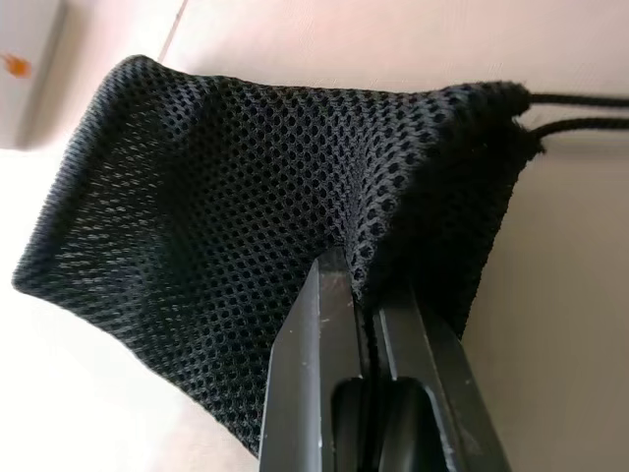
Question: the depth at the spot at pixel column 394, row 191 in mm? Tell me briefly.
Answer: Around 68 mm.

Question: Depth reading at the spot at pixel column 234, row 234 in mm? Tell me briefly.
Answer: It's roughly 119 mm from the lens.

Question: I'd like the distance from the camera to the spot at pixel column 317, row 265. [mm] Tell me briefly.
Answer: Approximately 74 mm.

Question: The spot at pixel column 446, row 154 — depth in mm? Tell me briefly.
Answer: The depth is 68 mm.

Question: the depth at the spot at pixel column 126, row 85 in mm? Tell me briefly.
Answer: 135 mm, roughly.

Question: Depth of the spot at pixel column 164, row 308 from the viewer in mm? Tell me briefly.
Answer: Maybe 120 mm.

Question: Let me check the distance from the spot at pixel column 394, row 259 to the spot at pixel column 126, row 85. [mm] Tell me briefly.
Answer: approx 118 mm

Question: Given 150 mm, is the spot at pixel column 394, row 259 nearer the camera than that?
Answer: Yes.

